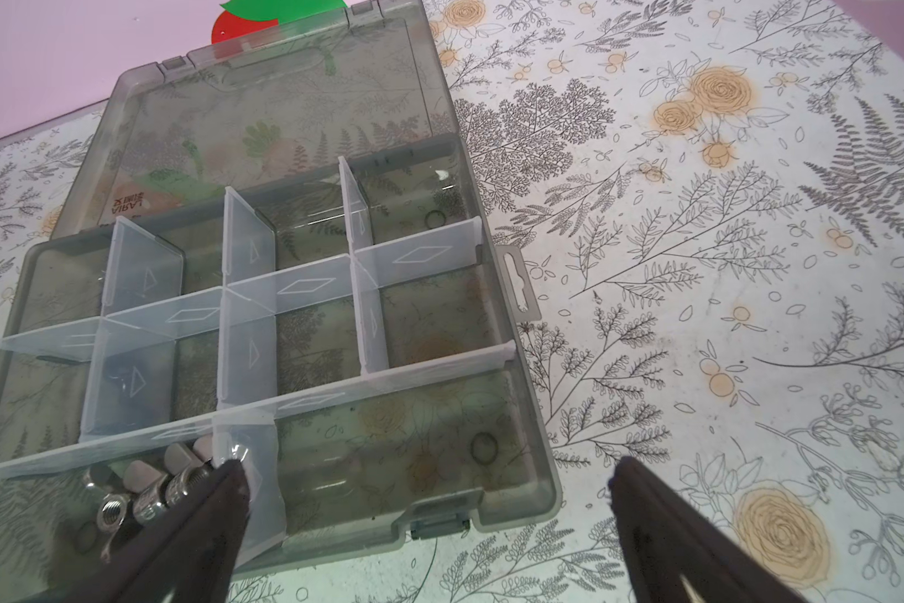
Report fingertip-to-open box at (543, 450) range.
9.1 cm, roughly.
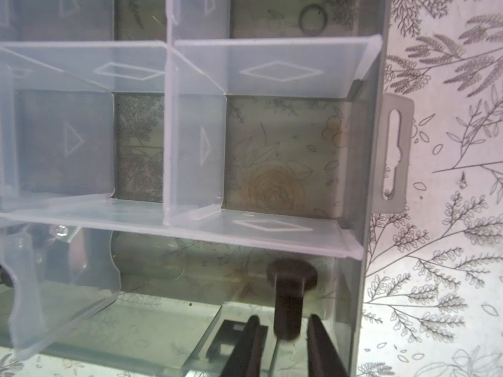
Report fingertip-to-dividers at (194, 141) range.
8.3 cm, roughly.
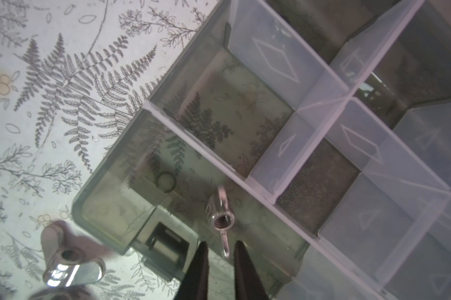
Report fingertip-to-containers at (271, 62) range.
10.8 cm, roughly.
